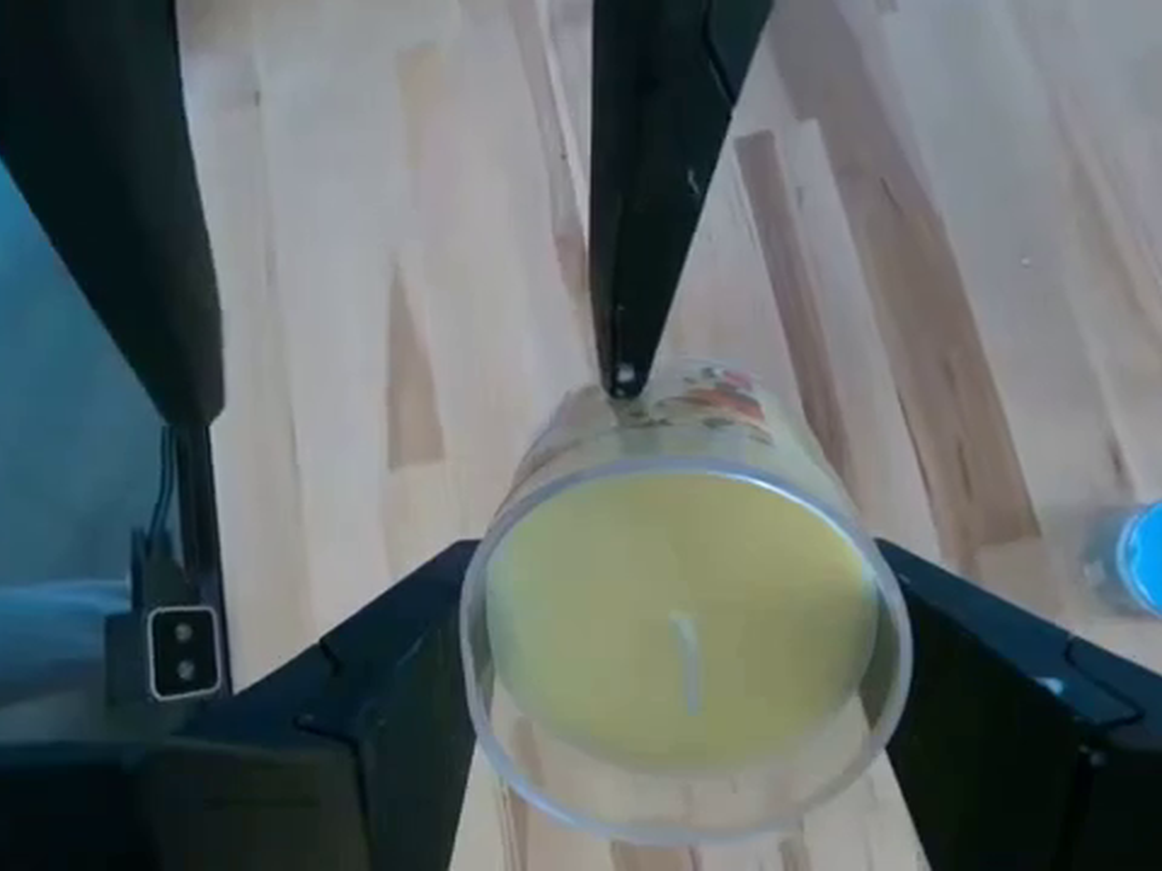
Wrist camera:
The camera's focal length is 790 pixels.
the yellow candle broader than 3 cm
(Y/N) Y
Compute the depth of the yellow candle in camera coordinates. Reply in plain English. It's about 8.9 cm away.
